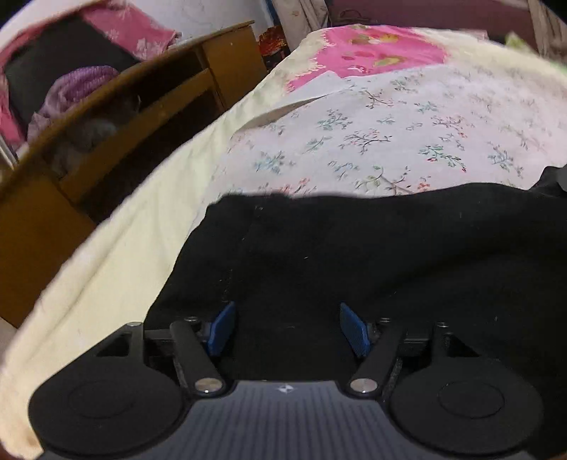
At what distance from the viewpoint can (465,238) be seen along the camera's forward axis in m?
0.127

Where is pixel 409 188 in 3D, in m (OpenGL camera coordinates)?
(0.097, 0.042, -0.189)

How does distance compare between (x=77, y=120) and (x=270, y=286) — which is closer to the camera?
(x=270, y=286)

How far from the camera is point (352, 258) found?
0.146 meters

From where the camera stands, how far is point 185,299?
0.144 m

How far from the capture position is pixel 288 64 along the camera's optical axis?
0.496 m

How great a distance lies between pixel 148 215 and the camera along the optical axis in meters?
0.240

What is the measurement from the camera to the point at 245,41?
2.739ft

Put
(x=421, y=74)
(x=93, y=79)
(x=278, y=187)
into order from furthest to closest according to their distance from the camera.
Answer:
(x=93, y=79), (x=421, y=74), (x=278, y=187)

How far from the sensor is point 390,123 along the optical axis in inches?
10.14

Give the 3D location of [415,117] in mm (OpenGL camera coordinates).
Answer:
(150, 144, -255)

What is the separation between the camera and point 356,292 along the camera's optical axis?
0.448 feet

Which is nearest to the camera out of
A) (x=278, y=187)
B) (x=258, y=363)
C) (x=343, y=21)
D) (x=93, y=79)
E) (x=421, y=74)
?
(x=258, y=363)

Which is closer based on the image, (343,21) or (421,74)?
(421,74)

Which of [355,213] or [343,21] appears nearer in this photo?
[355,213]

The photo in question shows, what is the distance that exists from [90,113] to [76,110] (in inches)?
1.70

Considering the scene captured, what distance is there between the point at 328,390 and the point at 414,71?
19.35 inches

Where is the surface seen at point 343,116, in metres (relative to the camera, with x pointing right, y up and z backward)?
(0.071, 0.151, -0.289)

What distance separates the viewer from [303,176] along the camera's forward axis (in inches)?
9.09

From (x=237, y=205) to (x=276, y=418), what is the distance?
14.8cm

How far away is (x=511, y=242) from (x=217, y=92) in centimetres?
92.2

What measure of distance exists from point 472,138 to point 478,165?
0.050 metres

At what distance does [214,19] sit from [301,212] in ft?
5.853
